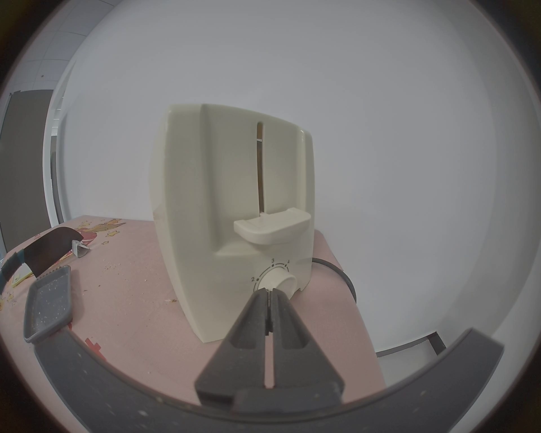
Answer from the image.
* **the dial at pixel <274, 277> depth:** 9.9 cm
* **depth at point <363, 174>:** 29.1 cm
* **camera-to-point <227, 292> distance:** 8.6 cm
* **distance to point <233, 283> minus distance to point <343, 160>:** -20.2 cm
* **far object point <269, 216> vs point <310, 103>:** point <310, 103>
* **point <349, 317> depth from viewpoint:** 11.0 cm
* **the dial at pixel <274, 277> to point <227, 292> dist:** 3.4 cm
